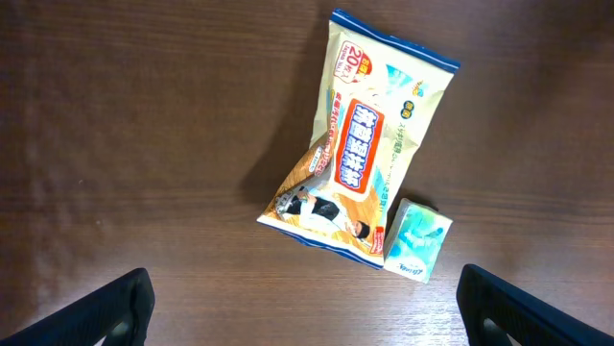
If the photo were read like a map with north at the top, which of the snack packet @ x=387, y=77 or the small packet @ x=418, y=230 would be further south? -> the small packet
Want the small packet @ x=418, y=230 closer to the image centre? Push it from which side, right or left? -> right
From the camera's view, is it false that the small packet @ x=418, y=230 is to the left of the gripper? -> yes
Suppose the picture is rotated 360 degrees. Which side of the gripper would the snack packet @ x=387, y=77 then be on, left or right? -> right
